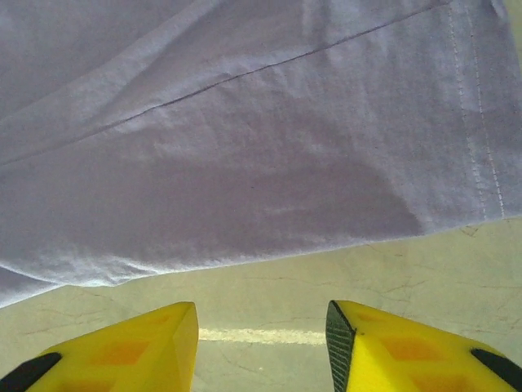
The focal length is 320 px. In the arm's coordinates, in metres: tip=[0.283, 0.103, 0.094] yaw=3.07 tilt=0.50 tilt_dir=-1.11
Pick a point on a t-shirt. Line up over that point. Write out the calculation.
T-shirt: pixel (245, 147)
Spot straight below the gripper: (302, 258)
Error right in the image ~ -0.030 m
Error up in the image ~ 0.060 m
Image right, in the arm's axes = (cos(yaw), sin(yaw)) = (cos(3.07), sin(3.07)) = (-0.997, 0.072)
Image up, in the arm's axes = (-sin(yaw), cos(yaw)) = (-0.072, -0.997)
Move = error right * image right + error up * image up = -0.030 * (-0.997, 0.072) + 0.060 * (-0.072, -0.997) = (0.026, -0.062) m
Target = tip + move = (0.283, 0.103) + (0.026, -0.062) = (0.309, 0.041) m
Distance to move = sqrt(0.026**2 + (-0.062)**2) = 0.067 m
Lined up before the move (within 0.02 m)? 0.067 >= 0.02, so no
